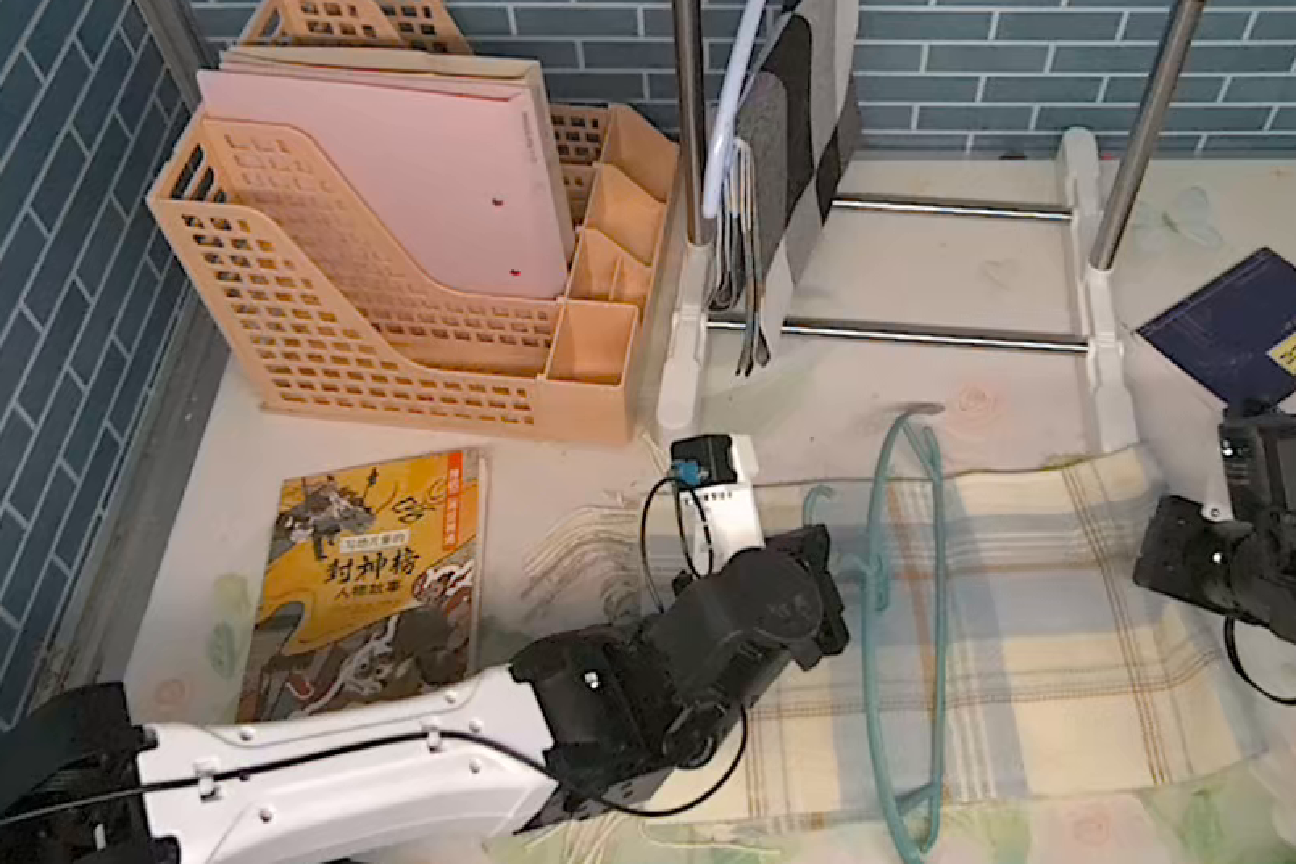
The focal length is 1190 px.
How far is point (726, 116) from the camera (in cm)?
74.4
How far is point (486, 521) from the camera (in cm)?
96.0
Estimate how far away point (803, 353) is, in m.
1.08
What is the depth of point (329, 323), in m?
0.92
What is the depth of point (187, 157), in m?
0.87
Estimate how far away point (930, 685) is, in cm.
87.4
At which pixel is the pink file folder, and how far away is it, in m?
(461, 186), 0.923 m
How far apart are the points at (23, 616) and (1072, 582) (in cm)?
81.2
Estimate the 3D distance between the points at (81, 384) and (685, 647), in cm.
67.1
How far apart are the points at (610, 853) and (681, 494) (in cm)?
30.3
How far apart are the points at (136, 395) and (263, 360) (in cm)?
21.9
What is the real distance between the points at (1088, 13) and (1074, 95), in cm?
10.7
